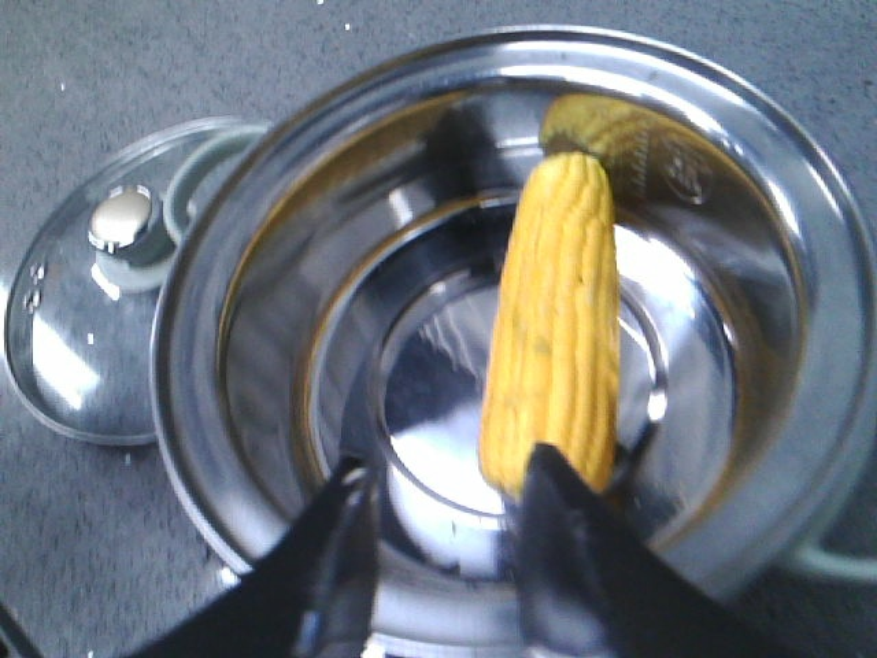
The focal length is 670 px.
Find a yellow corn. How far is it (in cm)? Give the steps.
Position in the image: (555, 322)
Endpoints: (494, 322), (620, 328)
Apparent span = sqrt((620 - 494)**2 + (328 - 322)**2) = 126 px
True span ~ 4.8 cm
Depth = focal length * true span / apparent span = 670 * 4.8 / 126 = 25.5 cm
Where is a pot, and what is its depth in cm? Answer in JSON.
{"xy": [193, 344], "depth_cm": 23.3}
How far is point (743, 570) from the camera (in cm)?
16.8
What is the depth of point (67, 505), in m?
0.358
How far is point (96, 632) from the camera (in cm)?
32.5
